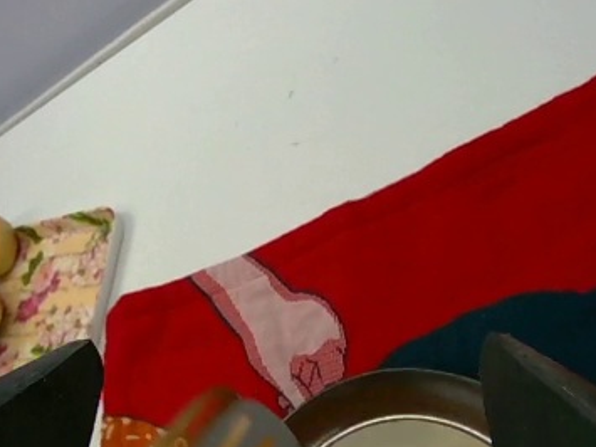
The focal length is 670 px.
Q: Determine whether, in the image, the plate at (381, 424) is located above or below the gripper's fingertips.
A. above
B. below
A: B. below
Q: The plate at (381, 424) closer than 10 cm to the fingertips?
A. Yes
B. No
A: B. No
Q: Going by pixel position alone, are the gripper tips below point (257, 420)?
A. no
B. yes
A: A. no
